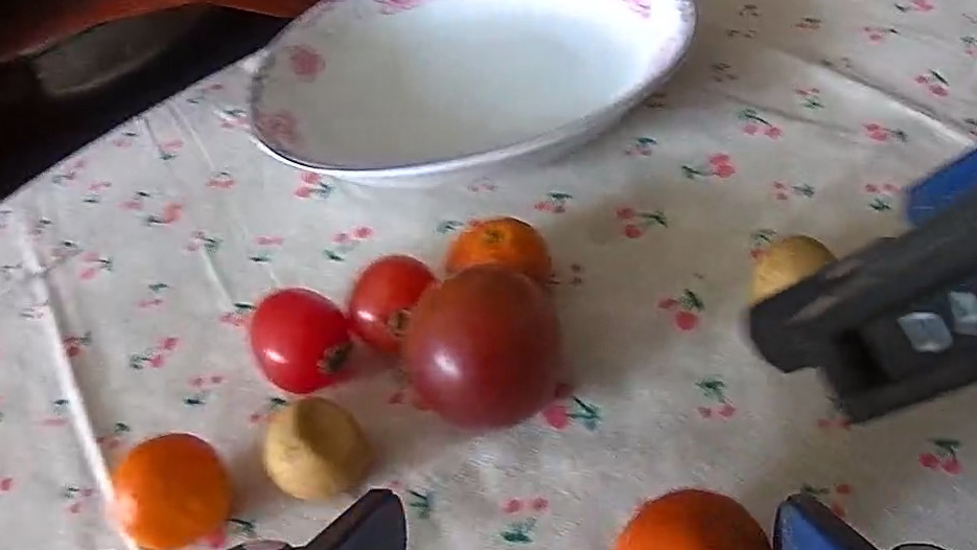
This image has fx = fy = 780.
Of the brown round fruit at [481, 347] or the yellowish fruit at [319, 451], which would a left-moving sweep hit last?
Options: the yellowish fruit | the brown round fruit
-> the yellowish fruit
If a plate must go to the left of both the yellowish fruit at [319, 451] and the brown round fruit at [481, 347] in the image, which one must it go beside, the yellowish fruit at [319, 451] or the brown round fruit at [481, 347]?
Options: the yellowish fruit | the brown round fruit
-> the yellowish fruit
